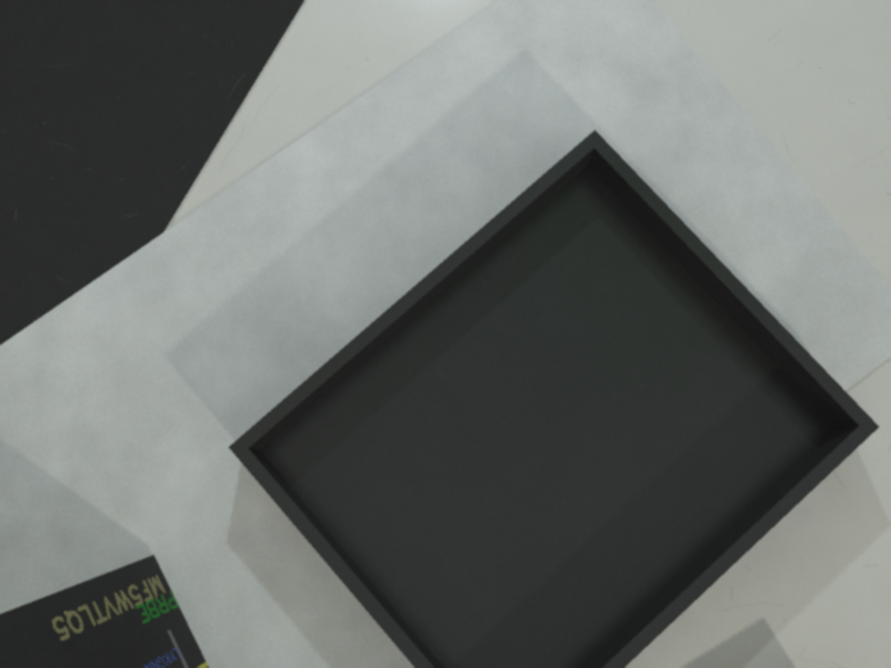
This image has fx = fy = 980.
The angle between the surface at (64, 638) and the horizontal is 70°.
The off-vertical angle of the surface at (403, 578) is 90°.
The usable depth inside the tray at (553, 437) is 2.3 cm.
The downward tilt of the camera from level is 81°.
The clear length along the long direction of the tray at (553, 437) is 18.1 cm.
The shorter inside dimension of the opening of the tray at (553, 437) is 14.9 cm.
